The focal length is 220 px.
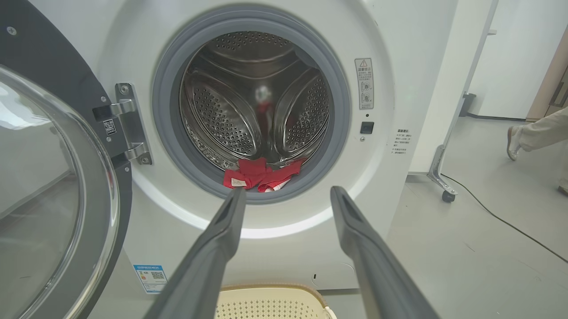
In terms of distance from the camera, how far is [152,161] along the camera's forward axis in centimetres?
37.9

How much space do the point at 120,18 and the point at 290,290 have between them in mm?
539

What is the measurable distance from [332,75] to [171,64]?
0.801 feet

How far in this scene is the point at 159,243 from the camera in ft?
1.541

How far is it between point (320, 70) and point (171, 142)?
0.900 ft

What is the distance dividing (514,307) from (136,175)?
100.6 centimetres

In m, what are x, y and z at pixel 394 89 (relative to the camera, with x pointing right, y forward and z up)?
(0.167, 0.323, 0.123)

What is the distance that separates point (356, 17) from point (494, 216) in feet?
3.682

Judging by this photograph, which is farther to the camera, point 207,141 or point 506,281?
point 506,281

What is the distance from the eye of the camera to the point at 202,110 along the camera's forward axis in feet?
1.350

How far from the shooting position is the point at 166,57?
0.313 m

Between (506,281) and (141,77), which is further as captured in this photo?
(506,281)

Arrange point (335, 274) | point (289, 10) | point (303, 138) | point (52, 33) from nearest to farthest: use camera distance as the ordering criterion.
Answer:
1. point (52, 33)
2. point (289, 10)
3. point (303, 138)
4. point (335, 274)

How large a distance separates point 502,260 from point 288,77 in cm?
94.2

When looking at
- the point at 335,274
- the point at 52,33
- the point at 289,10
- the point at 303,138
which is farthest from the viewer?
the point at 335,274

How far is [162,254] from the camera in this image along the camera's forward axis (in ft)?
1.609

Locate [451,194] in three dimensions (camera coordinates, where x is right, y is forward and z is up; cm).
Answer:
(77.2, 97.9, -11.0)

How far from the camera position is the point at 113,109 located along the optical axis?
311mm

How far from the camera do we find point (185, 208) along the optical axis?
0.425m

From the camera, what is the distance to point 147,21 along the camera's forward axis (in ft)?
0.914

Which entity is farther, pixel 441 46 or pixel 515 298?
pixel 515 298

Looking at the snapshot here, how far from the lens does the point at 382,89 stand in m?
0.328

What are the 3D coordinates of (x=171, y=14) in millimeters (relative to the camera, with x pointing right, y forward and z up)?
(-153, 281, 211)
